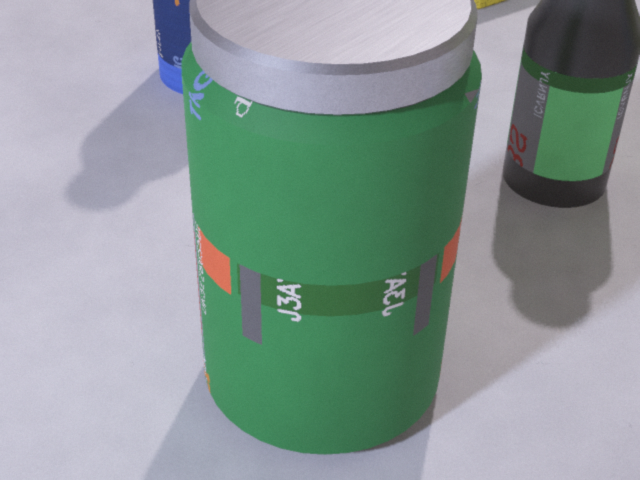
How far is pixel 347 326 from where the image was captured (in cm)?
28.8

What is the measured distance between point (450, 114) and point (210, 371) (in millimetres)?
130

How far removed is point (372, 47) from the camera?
0.246 m

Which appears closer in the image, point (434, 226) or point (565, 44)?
point (434, 226)

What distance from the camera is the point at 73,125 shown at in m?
0.486

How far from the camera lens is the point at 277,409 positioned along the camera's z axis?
0.314 metres

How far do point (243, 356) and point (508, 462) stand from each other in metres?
0.098

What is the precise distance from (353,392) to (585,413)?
94mm

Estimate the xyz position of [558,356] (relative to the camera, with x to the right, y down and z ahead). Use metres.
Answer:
(0.089, 0.044, 0.370)

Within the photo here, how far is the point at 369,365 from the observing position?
0.301 metres

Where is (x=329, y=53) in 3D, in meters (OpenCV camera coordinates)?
(0.002, -0.046, 0.243)

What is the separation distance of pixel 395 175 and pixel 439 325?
7.6 cm

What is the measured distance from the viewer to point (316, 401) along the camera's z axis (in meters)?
0.308

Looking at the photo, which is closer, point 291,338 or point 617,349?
point 291,338

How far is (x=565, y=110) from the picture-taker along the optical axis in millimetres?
411

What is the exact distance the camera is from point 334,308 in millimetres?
283

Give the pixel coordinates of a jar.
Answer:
[327,208]

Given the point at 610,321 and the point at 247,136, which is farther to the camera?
the point at 610,321
